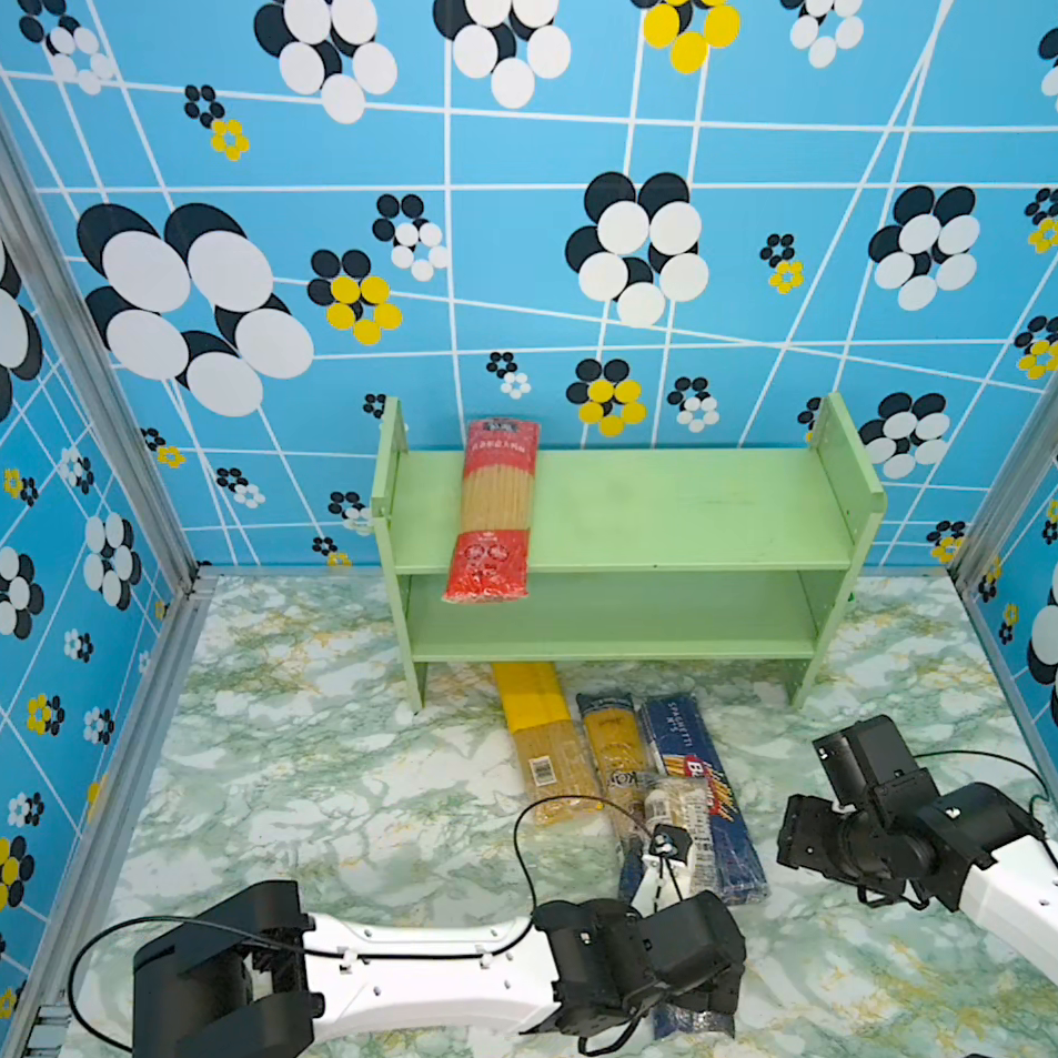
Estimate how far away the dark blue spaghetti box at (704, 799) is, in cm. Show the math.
Endpoints: (653, 694), (756, 904)
True span ≈ 28.0 cm
Span in pixels = √((756 - 653)² + (904 - 694)²) = 234 px
Focal length ≈ 820 px
Depth = focal length × true span / span in pixels = 820 × 28.0 / 234 = 98.1 cm
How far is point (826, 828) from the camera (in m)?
0.738
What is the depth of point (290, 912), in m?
0.460
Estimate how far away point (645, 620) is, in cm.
100.2
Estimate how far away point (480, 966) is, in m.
0.511
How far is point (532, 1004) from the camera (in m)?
0.525
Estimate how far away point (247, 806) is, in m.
0.983
